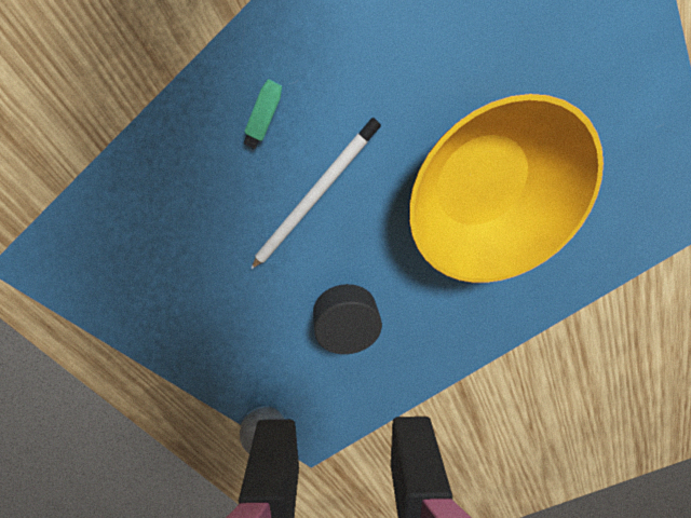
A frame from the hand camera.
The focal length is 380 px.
Q: is the spot at pixel (29,391) nearer to camera compared to the pen near (317,190)
(Y/N)
A: N
Q: Can you tell how far the cylinder near (347,319) is from the camera?
A: 286 mm
Q: Answer this for the image: the bowl near (506,188) closer to the camera than the spot at pixel (529,43)? (Y/N)
A: N
